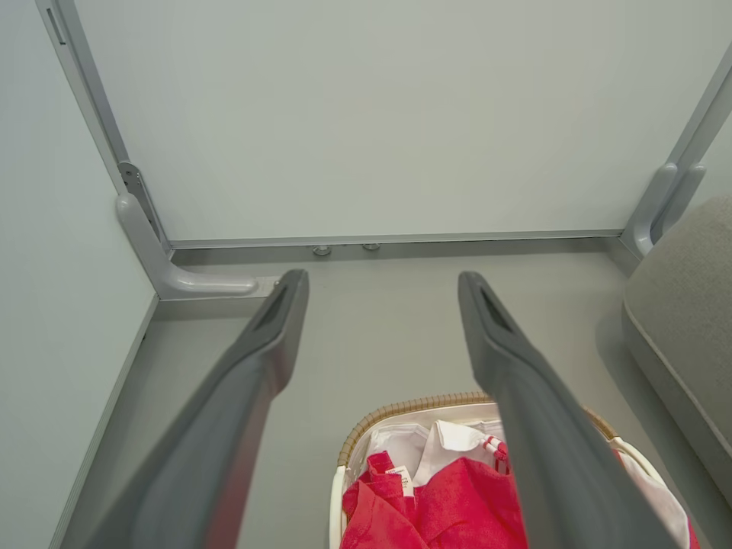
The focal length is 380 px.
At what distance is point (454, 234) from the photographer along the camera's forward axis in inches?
29.13

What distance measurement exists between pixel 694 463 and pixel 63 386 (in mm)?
794

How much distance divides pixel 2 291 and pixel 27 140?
140 millimetres

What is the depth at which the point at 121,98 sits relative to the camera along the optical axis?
19.94 inches

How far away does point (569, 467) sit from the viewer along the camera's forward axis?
5.8cm

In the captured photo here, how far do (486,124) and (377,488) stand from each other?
0.54m

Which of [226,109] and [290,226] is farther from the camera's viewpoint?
[290,226]

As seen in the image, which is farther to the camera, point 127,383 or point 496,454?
point 127,383

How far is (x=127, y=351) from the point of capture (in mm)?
500

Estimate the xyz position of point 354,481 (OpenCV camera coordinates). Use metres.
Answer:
(-0.010, 0.202, 0.368)

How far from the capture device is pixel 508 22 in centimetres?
49.0

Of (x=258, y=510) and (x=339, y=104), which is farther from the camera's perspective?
(x=339, y=104)

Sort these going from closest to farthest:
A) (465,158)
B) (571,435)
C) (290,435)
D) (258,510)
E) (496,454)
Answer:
(571,435) < (496,454) < (258,510) < (290,435) < (465,158)

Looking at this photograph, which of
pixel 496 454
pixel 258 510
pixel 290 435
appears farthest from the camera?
pixel 290 435

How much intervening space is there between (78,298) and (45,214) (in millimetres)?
99

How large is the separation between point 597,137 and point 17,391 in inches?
33.11

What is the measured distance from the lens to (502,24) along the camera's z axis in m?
0.49

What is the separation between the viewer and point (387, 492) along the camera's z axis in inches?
13.40

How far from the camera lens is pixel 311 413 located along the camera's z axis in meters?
0.54

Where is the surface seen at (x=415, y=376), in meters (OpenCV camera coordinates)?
(0.080, 0.161, 0.593)

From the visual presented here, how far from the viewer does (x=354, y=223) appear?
27.44 inches

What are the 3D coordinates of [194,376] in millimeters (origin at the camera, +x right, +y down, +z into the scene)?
(-263, 156, 578)

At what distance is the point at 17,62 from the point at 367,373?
54.5 centimetres
